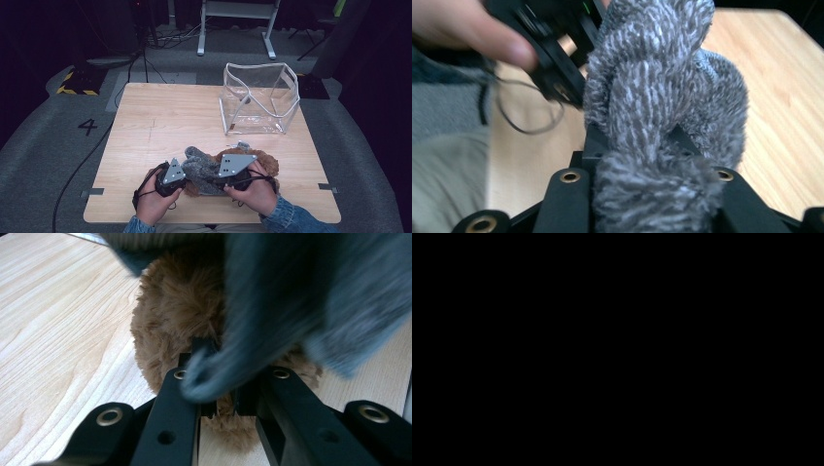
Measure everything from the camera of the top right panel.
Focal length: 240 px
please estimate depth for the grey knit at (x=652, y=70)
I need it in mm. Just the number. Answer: 85
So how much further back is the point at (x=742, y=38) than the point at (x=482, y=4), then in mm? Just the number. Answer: 332
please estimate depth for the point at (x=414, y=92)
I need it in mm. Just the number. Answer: 997
